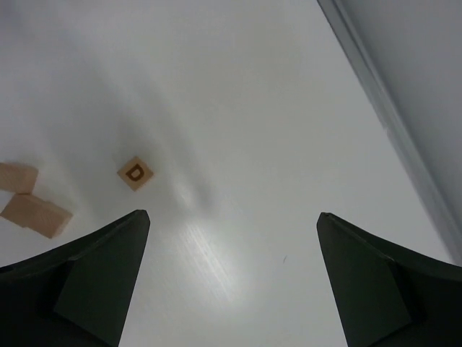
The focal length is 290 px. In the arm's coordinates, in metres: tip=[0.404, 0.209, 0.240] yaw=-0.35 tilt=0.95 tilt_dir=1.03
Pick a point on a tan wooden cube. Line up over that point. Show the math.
Tan wooden cube: at (135, 173)
Going straight down, the gripper lands at: (185, 205)
Offset right in the image: about -0.062 m
Offset up in the image: about 0.039 m
Image right, in the arm's axes = (cos(yaw), sin(yaw)) = (cos(-0.35), sin(-0.35)) = (0.939, -0.343)
Image up, in the arm's axes = (-sin(yaw), cos(yaw)) = (0.343, 0.939)
Move = offset right * image right + offset up * image up = -0.062 * (0.939, -0.343) + 0.039 * (0.343, 0.939) = (-0.045, 0.058) m
Goal = tip + move = (0.404, 0.209) + (-0.045, 0.058) = (0.359, 0.267) m
Length of the move = sqrt((-0.045)^2 + 0.058^2) = 0.073 m
Already lined up (within 0.02 m)? 0.073 >= 0.02, so no
